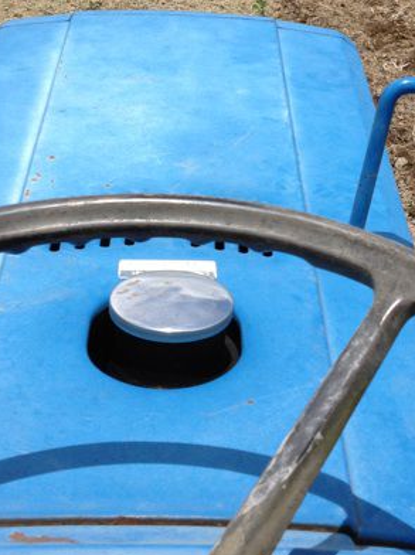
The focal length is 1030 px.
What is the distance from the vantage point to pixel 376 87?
17.5 feet

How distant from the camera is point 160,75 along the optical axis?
2.06m

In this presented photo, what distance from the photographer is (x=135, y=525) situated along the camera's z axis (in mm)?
1134

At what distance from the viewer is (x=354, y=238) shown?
113 cm

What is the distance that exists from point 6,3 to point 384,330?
627cm

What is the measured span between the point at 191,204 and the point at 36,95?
0.93 metres

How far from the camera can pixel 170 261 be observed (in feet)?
5.03

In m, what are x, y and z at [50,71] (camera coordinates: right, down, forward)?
(-0.32, -0.42, 2.10)

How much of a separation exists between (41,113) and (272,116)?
1.42 feet

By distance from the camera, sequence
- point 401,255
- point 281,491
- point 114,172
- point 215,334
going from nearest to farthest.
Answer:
point 281,491 < point 401,255 < point 215,334 < point 114,172

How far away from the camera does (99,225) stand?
115 cm

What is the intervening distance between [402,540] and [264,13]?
5826 mm

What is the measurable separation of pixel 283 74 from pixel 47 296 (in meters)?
0.89

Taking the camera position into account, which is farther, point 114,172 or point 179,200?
point 114,172

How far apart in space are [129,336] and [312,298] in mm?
281

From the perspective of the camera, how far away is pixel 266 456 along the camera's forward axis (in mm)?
1223

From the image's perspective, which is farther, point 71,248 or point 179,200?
point 71,248

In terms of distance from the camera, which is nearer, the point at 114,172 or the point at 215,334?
the point at 215,334

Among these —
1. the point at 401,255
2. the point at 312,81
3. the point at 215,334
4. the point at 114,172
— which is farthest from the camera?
the point at 312,81

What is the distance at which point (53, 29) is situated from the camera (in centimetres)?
234

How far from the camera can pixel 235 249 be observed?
1596 millimetres

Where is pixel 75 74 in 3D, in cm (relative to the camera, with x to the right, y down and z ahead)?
(-27, -41, 207)

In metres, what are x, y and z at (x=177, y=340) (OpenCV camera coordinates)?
(-0.04, 0.08, 1.30)
